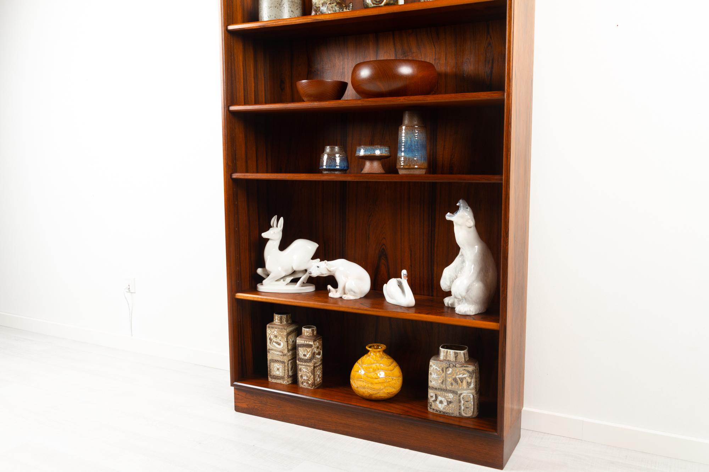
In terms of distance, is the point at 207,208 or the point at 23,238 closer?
the point at 207,208

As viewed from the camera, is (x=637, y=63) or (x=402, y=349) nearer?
(x=637, y=63)

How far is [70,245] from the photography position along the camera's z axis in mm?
3330

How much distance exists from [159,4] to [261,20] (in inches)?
36.3

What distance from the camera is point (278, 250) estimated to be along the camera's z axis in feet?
7.58

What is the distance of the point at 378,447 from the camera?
2004mm

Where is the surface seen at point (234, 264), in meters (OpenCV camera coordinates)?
(-0.48, 0.11, 2.25)

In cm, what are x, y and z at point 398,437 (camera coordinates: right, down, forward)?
(16, 73, 200)

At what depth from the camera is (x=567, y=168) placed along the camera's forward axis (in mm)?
1996

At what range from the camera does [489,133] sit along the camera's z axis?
2.06 metres

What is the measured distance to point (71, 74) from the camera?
3186mm

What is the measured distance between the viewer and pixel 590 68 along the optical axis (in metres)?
1.94

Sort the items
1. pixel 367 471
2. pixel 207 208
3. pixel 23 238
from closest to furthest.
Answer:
1. pixel 367 471
2. pixel 207 208
3. pixel 23 238

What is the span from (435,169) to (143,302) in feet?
6.07

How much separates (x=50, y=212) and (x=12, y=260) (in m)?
0.54

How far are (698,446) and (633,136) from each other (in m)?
1.07

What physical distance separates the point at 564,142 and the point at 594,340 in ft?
2.37

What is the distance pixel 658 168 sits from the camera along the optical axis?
73.4 inches

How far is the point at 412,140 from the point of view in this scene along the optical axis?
6.61 feet

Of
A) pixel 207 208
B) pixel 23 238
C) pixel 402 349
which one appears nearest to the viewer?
pixel 402 349

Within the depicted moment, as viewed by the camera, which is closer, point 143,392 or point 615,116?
point 615,116

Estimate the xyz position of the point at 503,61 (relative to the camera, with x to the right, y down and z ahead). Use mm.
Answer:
(540, -630, 2004)

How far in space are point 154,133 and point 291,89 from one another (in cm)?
93
